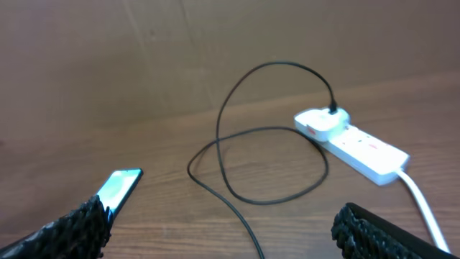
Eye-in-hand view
Input: How far is it from the fingertips to the phone?
1: 7.7 in
2: 16.8 in
3: 37.0 in
Output: 2
